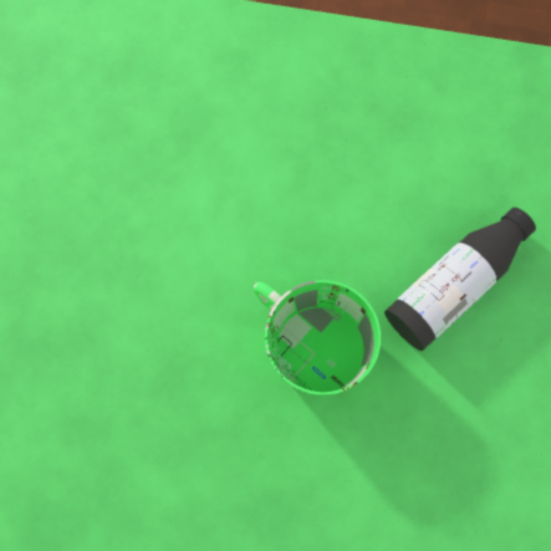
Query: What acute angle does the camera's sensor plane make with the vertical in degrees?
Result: 76°
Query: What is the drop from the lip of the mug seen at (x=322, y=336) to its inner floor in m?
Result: 0.074m
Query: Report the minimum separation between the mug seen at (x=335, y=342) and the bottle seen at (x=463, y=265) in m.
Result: 0.022m
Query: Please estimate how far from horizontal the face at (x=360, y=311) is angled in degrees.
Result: 85°
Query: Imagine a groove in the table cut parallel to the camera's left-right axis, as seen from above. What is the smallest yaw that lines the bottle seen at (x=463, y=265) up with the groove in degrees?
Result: 42°
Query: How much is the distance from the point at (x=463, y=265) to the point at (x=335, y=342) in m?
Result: 0.134m
